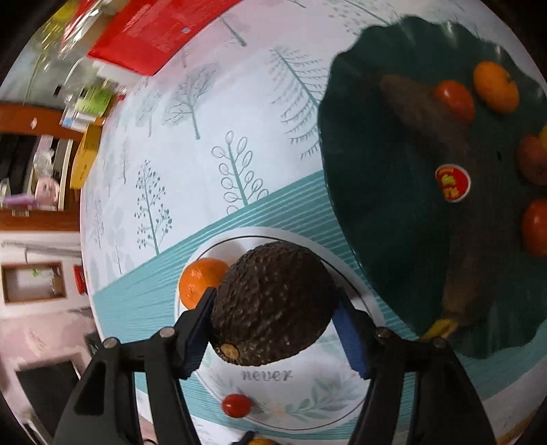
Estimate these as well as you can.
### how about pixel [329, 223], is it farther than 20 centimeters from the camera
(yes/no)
No.

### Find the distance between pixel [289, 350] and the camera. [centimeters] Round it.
Around 8 centimeters.

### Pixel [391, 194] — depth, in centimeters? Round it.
Around 10 centimeters.

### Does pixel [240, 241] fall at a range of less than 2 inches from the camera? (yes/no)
No.

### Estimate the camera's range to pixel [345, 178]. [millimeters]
Around 100 millimeters.

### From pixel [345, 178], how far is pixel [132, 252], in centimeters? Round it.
Around 27 centimeters.

